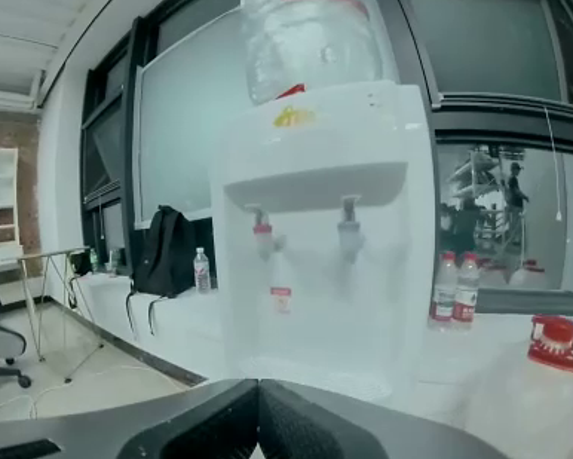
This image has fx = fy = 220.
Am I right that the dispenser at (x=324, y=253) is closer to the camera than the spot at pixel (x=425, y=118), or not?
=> No
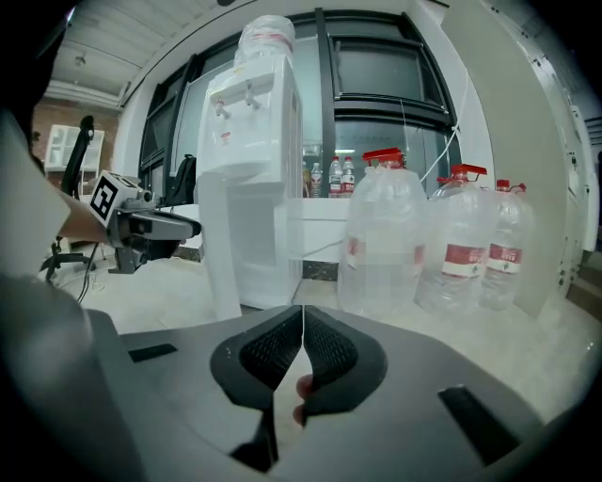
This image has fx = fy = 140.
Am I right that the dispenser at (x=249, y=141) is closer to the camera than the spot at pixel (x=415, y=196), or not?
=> No
